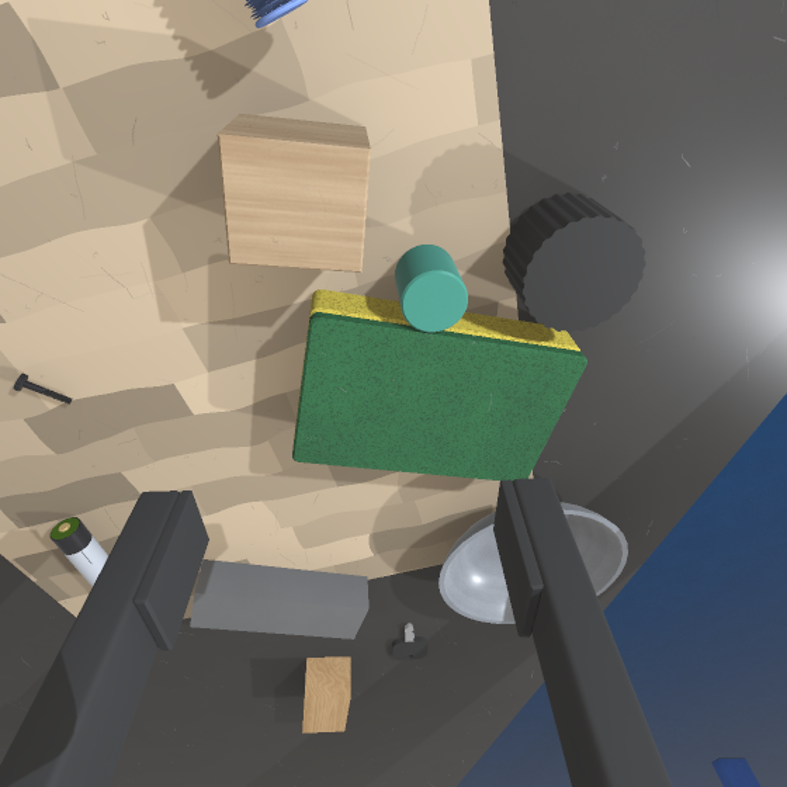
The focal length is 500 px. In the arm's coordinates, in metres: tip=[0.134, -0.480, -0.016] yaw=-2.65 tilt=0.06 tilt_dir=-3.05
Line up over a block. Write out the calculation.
Block: pixel (294, 193)
Going straight down, the gripper lands at: (346, 336)
Error right in the picture ≈ -0.011 m
Error up in the picture ≈ 0.051 m
Picture right, in the arm's axes = (cos(yaw), sin(yaw)) = (cos(-2.65), sin(-2.65)) = (-0.882, -0.472)
Picture up, in the arm's axes = (-sin(yaw), cos(yaw)) = (0.472, -0.882)
Move = error right * picture right + error up * picture up = -0.011 * (-0.882, -0.472) + 0.051 * (0.472, -0.882) = (0.034, -0.040) m
Goal = tip + move = (0.134, -0.480) + (0.034, -0.040) = (0.168, -0.520) m
Length of the move = sqrt(0.034^2 + (-0.040)^2) = 0.052 m
Already lined up (within 0.02 m)? 0.052 >= 0.02, so no
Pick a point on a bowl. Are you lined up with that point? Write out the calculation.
Bowl: pixel (484, 576)
Going straight down, the gripper lands at: (346, 336)
Error right in the picture ≈ 0.069 m
Error up in the picture ≈ -0.181 m
Picture right, in the arm's axes = (cos(yaw), sin(yaw)) = (cos(-2.65), sin(-2.65)) = (-0.882, -0.472)
Picture up, in the arm's axes = (-sin(yaw), cos(yaw)) = (0.472, -0.882)
Move = error right * picture right + error up * picture up = 0.069 * (-0.882, -0.472) + (-0.181) * (0.472, -0.882) = (-0.146, 0.127) m
Goal = tip + move = (0.134, -0.480) + (-0.146, 0.127) = (-0.012, -0.353) m
Length of the move = sqrt((-0.146)^2 + 0.127^2) = 0.194 m
Lined up (within 0.02 m)? 0.194 >= 0.02, so no
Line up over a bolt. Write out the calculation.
Bolt: pixel (40, 389)
Going straight down, the gripper lands at: (346, 336)
Error right in the picture ≈ -0.125 m
Error up in the picture ≈ -0.028 m
Picture right, in the arm's axes = (cos(yaw), sin(yaw)) = (cos(-2.65), sin(-2.65)) = (-0.882, -0.472)
Picture up, in the arm's axes = (-sin(yaw), cos(yaw)) = (0.472, -0.882)
Move = error right * picture right + error up * picture up = -0.125 * (-0.882, -0.472) + (-0.028) * (0.472, -0.882) = (0.097, 0.084) m
Goal = tip + move = (0.134, -0.480) + (0.097, 0.084) = (0.231, -0.396) m
Length of the move = sqrt(0.097^2 + 0.084^2) = 0.128 m
Already lined up (within 0.02 m)? 0.128 >= 0.02, so no
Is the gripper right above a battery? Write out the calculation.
Battery: pixel (79, 547)
Going straight down, the gripper lands at: (346, 336)
Error right in the picture ≈ -0.140 m
Error up in the picture ≈ -0.118 m
Picture right, in the arm's axes = (cos(yaw), sin(yaw)) = (cos(-2.65), sin(-2.65)) = (-0.882, -0.472)
Picture up, in the arm's axes = (-sin(yaw), cos(yaw)) = (0.472, -0.882)
Move = error right * picture right + error up * picture up = -0.140 * (-0.882, -0.472) + (-0.118) * (0.472, -0.882) = (0.068, 0.170) m
Goal = tip + move = (0.134, -0.480) + (0.068, 0.170) = (0.202, -0.310) m
Length of the move = sqrt(0.068^2 + 0.170^2) = 0.183 m
Lined up (within 0.02 m)? 0.183 >= 0.02, so no
